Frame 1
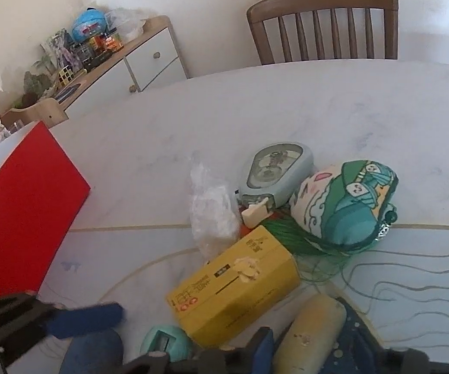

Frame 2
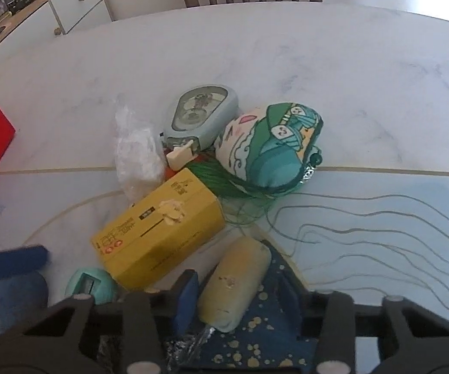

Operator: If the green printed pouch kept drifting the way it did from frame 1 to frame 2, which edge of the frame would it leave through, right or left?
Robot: Left.
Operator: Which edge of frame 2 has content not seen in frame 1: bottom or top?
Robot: Bottom.
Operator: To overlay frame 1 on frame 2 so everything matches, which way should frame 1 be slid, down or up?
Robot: Up.
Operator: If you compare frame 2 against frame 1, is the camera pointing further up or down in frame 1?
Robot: Up.
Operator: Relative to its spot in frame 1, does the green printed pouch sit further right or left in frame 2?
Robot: Left.
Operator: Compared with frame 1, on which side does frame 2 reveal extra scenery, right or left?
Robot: Right.
